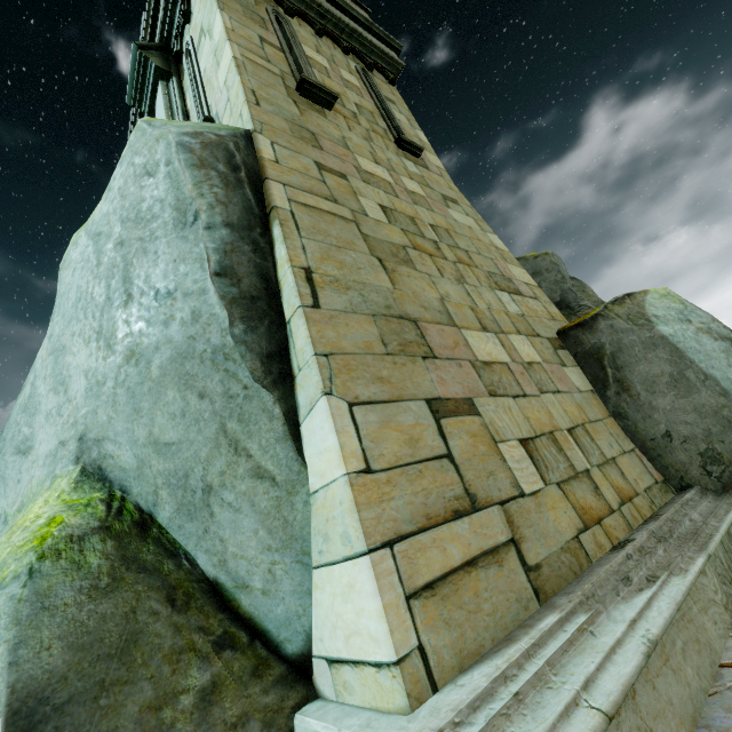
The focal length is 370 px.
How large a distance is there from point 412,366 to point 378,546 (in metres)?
1.14

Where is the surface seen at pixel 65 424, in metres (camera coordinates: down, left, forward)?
(0.37, 1.87, 2.28)

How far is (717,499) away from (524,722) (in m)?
3.28

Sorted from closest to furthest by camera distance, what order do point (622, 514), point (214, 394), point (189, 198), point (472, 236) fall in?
point (214, 394), point (189, 198), point (622, 514), point (472, 236)

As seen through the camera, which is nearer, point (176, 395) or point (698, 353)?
point (176, 395)

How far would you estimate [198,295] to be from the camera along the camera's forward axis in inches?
84.0

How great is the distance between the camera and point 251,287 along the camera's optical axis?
2230 mm

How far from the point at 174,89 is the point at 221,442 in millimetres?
6148

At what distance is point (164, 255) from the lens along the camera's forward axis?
7.68 feet

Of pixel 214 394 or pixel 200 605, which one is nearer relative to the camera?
pixel 200 605

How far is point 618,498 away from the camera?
2.71 m

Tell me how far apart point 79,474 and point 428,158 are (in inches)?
237

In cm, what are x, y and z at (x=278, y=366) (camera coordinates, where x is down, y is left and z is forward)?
(0, 49, 204)

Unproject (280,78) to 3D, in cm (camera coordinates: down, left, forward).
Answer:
(-332, 98, 422)

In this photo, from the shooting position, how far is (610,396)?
12.1 feet

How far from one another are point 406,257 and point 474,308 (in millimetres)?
776

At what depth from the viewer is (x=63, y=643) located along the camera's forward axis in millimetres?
1362

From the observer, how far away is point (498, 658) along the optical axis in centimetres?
135

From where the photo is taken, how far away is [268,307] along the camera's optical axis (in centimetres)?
221

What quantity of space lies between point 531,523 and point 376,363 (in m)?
1.24

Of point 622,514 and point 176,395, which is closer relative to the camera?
point 176,395

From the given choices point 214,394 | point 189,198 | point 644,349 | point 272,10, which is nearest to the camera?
point 214,394

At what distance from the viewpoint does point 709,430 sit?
3555 mm
